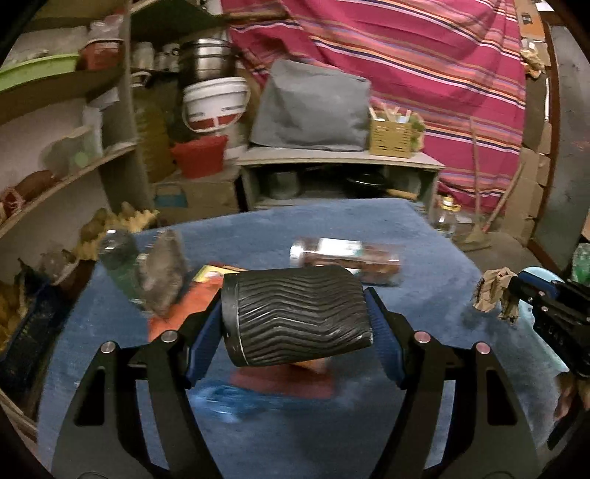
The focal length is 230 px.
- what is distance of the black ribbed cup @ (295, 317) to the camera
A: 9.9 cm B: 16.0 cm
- A
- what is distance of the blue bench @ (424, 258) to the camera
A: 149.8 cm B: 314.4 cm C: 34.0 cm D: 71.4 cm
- C
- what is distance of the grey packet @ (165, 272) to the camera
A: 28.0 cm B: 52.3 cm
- A
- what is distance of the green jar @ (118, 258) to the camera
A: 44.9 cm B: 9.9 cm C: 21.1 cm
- C
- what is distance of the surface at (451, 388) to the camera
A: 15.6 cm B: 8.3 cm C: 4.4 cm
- A
